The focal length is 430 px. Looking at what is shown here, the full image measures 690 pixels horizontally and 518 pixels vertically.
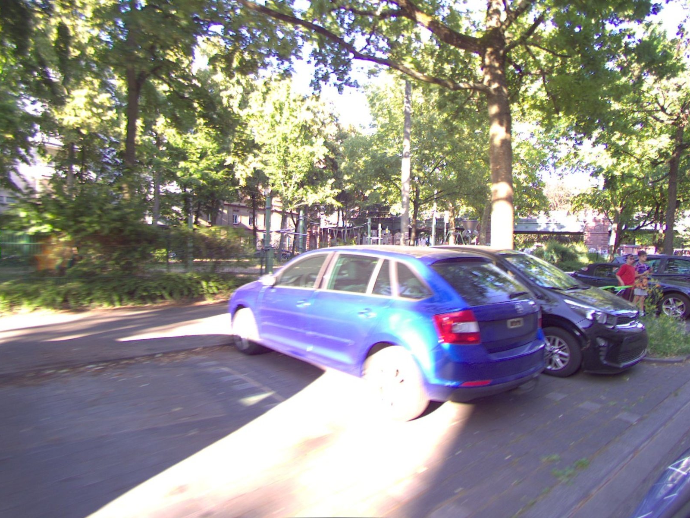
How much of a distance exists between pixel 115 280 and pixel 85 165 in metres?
29.3

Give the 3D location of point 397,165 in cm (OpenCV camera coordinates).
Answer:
(225, -385, 1836)

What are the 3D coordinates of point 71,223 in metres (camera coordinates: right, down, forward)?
(-5.17, -0.65, 8.00)

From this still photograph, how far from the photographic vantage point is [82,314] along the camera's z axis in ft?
23.6

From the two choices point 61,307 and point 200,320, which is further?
point 61,307

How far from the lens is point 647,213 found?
1644 inches

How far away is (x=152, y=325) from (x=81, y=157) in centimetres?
3156

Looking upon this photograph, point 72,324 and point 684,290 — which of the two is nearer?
point 72,324

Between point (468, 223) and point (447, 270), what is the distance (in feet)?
83.6

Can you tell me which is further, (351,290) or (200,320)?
(200,320)

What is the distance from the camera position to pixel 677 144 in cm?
1648

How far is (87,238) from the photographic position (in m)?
8.35

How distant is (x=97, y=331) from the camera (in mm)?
6027

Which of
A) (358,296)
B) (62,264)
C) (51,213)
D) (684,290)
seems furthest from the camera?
(684,290)

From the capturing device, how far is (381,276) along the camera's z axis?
4.03 m

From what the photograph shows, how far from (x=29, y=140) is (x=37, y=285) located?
92.7 ft

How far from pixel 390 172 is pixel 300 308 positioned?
16.9 m

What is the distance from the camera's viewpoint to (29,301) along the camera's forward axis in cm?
749

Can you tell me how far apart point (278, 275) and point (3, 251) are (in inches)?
247

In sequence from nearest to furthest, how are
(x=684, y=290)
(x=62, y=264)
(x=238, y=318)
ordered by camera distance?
(x=238, y=318) < (x=62, y=264) < (x=684, y=290)

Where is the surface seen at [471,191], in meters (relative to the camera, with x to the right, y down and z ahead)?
(6.27, -3.20, 21.31)

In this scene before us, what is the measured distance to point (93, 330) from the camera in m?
6.05

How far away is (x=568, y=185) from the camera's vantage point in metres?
78.8
